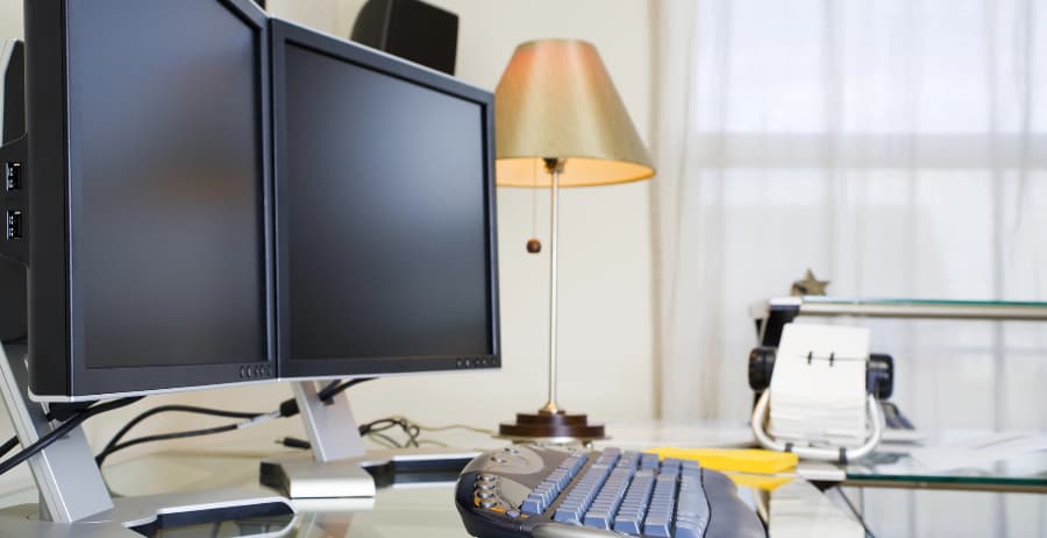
**Tell me the distance from the viewpoint to the card file holder.**
1.74 meters

**Check if the lamp pull chain is closer to camera than the black computer monitor seen at x=380, y=212. (Y/N)**
N

**Find the depth of the monitor stand seen at x=344, y=453.**
1.62 meters

**Kindly provide the distance between the desk lamp seen at x=568, y=151 and the lamp pull chain seen at x=534, y=239.**
0.28 meters

**Now find how far the monitor stand seen at x=344, y=453 is from the black computer monitor seen at x=380, y=212.**
0.25 meters

**Which is the more faraway one, the surface at x=589, y=85 or the surface at x=831, y=37?**
the surface at x=831, y=37

